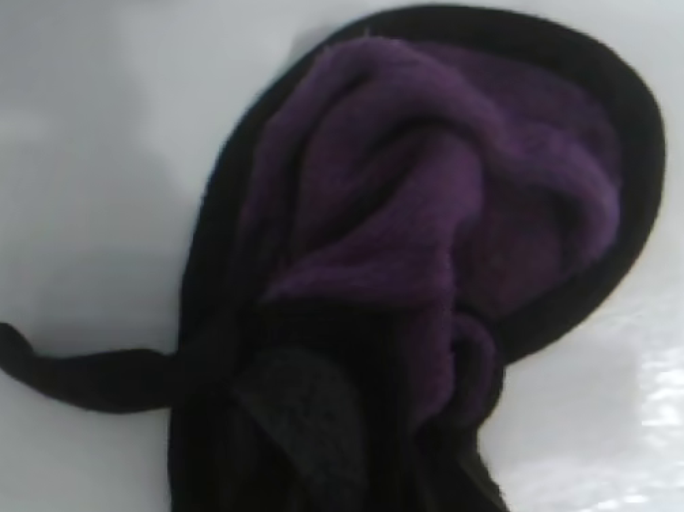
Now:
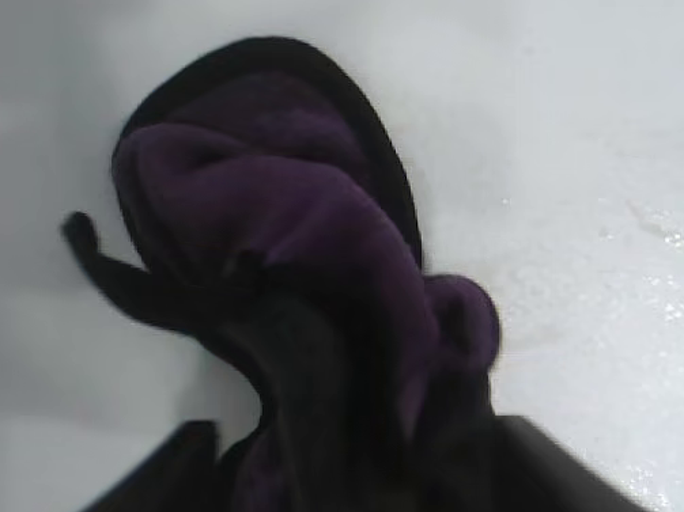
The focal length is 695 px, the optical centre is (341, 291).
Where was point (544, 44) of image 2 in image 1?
out of view
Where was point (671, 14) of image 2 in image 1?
out of view
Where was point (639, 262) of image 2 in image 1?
out of view
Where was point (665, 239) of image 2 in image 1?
out of view
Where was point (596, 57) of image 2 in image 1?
out of view
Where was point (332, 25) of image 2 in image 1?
out of view
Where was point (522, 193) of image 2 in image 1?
out of view
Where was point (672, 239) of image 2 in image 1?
out of view
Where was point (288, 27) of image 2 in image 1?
out of view
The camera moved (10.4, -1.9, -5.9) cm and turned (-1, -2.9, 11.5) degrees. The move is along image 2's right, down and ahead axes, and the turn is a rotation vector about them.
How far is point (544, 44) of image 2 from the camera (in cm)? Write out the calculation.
In image 1: out of view, so can't triangulate
Estimated depth ≈ 16.8 cm
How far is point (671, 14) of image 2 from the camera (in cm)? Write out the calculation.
In image 1: out of view, so can't triangulate
Estimated depth ≈ 16.5 cm
